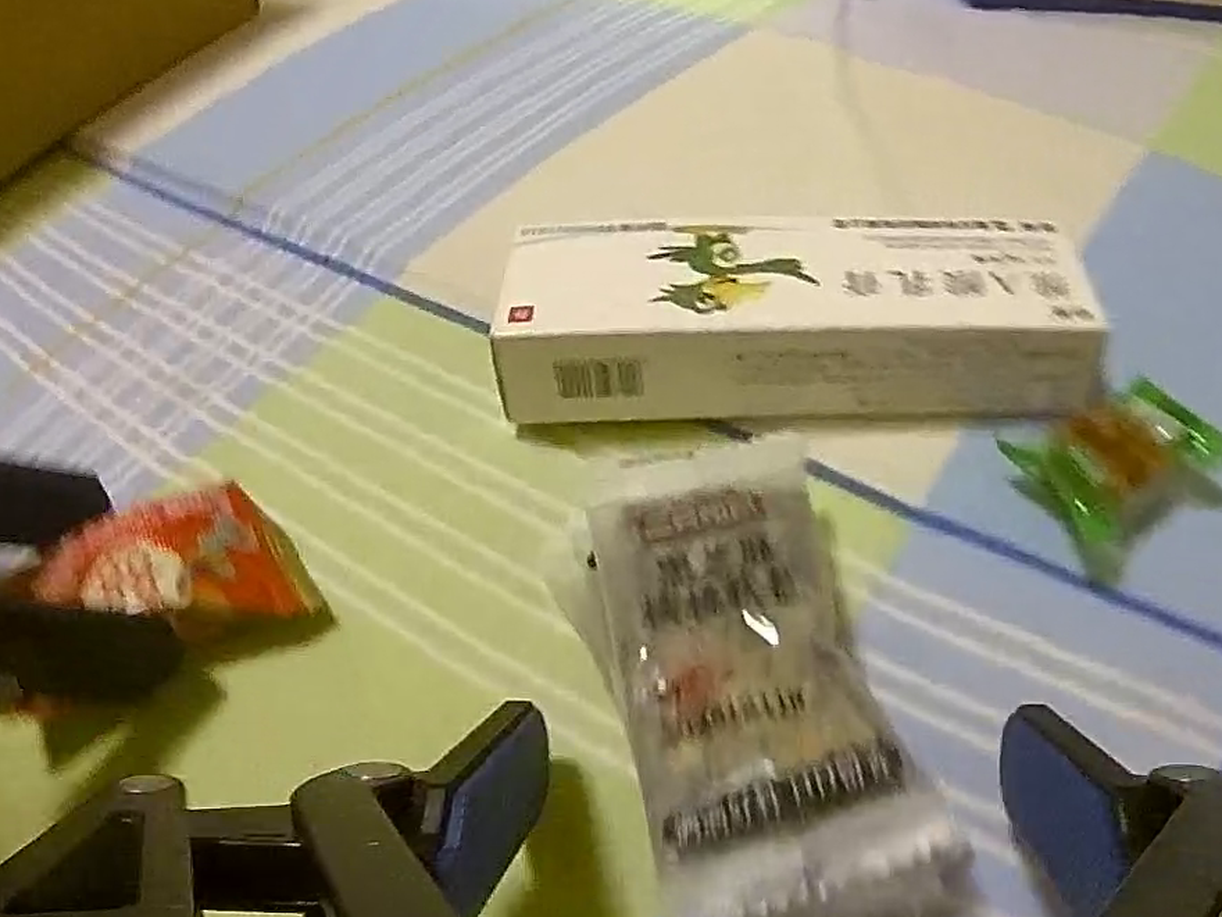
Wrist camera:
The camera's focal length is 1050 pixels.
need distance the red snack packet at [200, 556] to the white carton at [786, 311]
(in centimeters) Roughly 12.4 centimeters.
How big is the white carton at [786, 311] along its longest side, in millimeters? Roughly 126 millimeters.
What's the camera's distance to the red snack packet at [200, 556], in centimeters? Roughly 17.4 centimeters.
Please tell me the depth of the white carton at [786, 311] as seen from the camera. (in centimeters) Roughly 20.6 centimeters.
